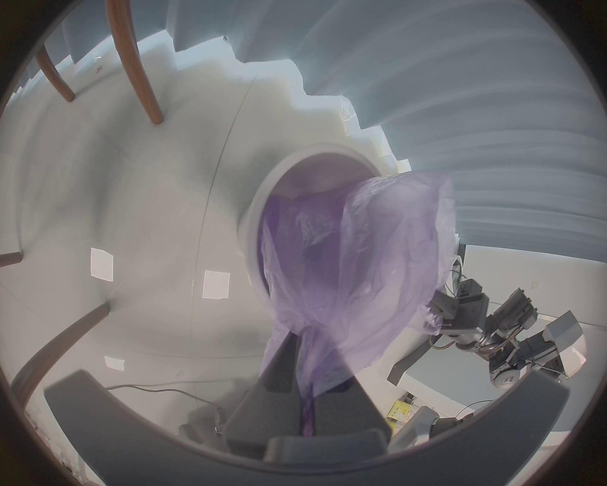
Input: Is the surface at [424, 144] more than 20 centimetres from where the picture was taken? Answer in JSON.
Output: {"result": true}
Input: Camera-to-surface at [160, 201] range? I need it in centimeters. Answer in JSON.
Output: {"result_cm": 25.9}
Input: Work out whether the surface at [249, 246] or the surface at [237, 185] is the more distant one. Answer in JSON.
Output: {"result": "surface at [237, 185]"}
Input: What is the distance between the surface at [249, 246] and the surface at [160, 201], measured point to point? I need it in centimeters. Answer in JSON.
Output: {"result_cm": 28.9}
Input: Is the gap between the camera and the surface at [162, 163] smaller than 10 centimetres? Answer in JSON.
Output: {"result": false}
